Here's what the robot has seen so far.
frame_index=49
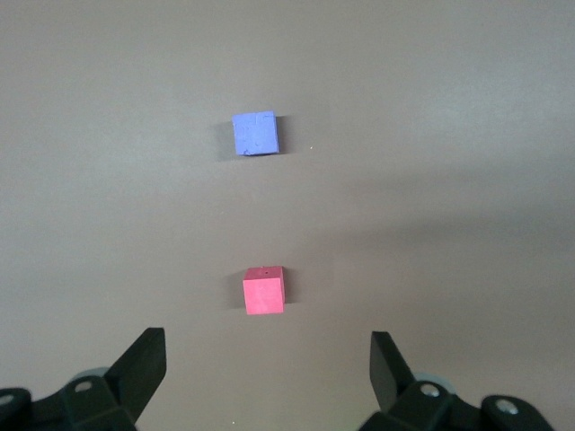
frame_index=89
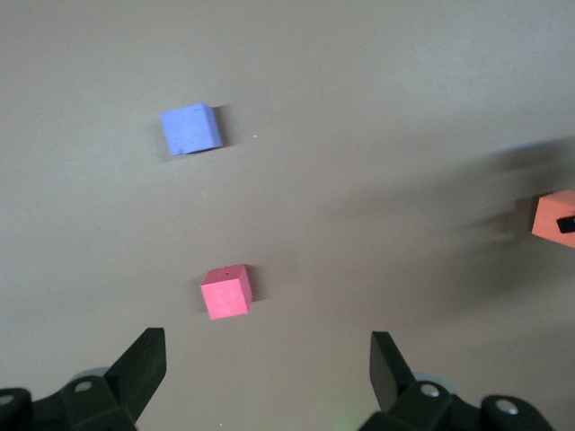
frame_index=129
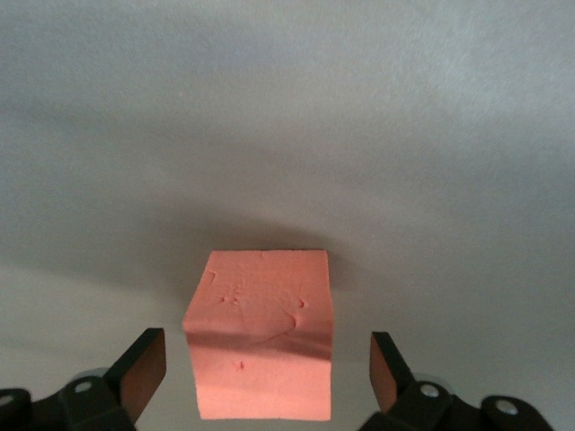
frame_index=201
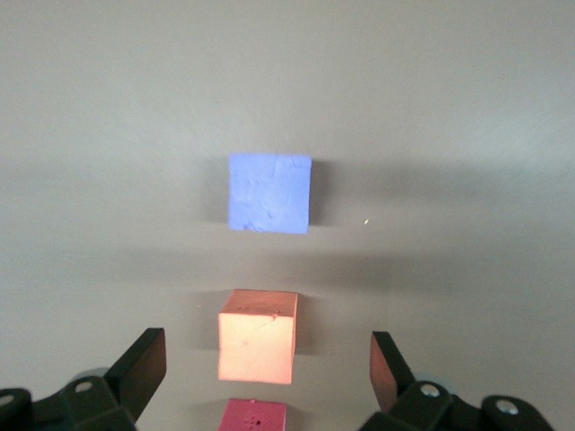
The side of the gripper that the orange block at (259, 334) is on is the left.
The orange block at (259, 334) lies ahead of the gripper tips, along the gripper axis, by 0.12 m.
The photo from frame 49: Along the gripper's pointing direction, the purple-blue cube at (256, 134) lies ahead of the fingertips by 0.36 m.
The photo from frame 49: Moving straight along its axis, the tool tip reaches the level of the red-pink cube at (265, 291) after 0.38 m.
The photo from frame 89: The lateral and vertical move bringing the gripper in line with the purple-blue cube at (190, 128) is 0.12 m left and 0.16 m up.
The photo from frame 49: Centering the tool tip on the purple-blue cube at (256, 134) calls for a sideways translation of 0.04 m left.
